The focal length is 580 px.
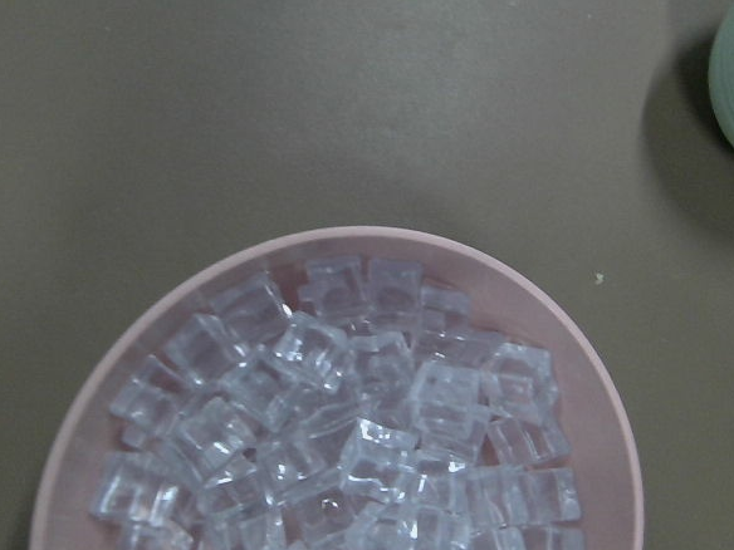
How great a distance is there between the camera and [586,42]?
326 mm

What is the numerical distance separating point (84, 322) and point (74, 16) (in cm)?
14.2

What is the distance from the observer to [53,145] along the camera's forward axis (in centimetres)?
26.2

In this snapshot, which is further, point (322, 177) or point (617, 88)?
point (617, 88)

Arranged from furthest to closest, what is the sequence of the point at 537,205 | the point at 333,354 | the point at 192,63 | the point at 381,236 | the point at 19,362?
the point at 537,205 > the point at 192,63 > the point at 19,362 > the point at 333,354 > the point at 381,236

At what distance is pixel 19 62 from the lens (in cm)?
26.1

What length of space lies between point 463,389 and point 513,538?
61mm

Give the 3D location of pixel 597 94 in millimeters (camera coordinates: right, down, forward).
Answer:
(128, -100, 326)

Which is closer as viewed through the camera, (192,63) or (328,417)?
(328,417)

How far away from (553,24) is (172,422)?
282mm

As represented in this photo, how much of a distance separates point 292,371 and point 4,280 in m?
0.143

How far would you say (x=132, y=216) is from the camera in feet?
0.880

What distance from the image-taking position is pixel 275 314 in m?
0.209

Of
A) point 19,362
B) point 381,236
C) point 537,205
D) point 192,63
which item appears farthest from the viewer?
point 537,205

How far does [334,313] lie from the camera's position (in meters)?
0.216

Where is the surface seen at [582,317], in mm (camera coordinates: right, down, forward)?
(117, 23, 316)

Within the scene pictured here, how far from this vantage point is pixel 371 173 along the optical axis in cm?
29.4

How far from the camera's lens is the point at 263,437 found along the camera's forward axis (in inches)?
8.49

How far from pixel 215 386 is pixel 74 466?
51 millimetres

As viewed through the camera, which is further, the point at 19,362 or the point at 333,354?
the point at 19,362

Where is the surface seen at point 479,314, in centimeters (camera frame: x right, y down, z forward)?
(4.4, 1.6, 23.0)

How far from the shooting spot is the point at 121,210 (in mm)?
267

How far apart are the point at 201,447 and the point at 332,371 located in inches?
2.13
